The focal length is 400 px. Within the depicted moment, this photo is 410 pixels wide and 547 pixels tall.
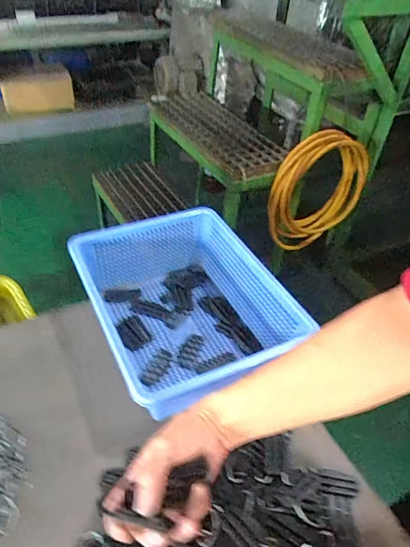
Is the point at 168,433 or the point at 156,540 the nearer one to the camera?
the point at 156,540

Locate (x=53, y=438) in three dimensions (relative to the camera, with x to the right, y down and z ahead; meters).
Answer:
(-0.183, 0.200, 0.462)

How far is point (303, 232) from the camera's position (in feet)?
4.927

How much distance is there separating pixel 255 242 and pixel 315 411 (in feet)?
4.005

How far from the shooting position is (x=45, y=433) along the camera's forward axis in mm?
464

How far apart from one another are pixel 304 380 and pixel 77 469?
280 mm

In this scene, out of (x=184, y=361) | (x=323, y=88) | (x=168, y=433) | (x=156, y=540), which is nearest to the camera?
(x=156, y=540)

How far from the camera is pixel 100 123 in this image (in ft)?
8.781

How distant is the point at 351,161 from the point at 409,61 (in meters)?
0.312

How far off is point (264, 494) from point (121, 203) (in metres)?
1.220

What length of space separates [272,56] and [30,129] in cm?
165.4

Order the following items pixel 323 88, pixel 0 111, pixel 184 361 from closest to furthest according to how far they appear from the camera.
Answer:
pixel 184 361 < pixel 323 88 < pixel 0 111

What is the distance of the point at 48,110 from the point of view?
249.9cm

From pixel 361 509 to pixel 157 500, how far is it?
0.261 metres

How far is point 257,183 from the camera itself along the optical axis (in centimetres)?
130.7

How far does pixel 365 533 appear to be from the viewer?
0.412m

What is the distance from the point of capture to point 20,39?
6.936 feet

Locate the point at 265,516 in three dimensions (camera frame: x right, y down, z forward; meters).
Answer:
(0.063, 0.254, 0.402)

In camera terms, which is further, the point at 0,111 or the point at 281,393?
the point at 0,111

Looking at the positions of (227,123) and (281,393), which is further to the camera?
(227,123)

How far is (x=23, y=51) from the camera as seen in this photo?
2.187m

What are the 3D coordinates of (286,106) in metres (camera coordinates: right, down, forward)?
(0.406, -0.833, 2.114)

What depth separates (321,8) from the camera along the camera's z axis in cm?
201.0
